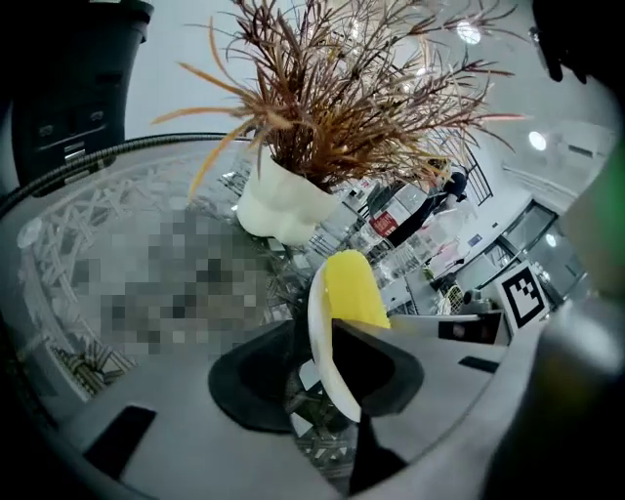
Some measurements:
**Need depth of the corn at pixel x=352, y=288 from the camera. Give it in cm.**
Roughly 11.1 cm from the viewpoint.

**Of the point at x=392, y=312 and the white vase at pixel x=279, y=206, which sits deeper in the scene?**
Probably the point at x=392, y=312.

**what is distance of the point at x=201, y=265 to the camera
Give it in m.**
Estimated at 0.112 m.

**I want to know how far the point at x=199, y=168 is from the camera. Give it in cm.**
17.5 cm or so.

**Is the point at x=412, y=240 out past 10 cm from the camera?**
yes

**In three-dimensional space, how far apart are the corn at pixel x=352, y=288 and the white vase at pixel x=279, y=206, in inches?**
About 3.6 in.

